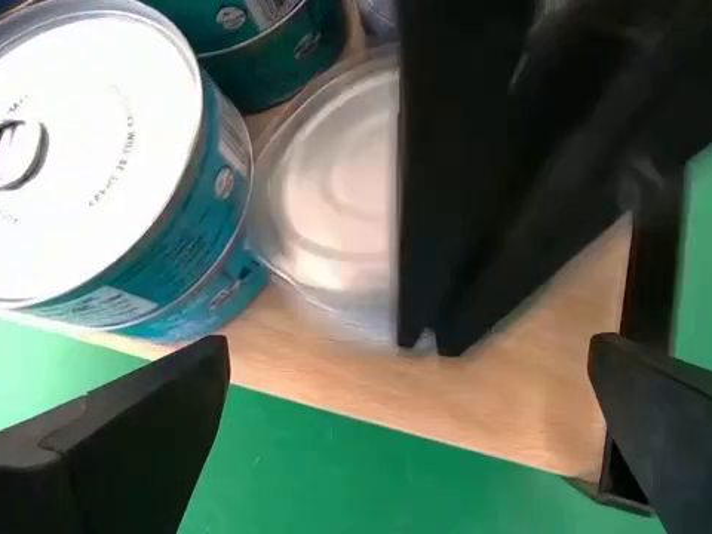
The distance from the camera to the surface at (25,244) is 11.4 cm.
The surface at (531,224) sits 5.3 cm from the camera.
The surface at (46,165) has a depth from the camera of 11.9 cm.
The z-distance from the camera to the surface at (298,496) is 28.1 cm.
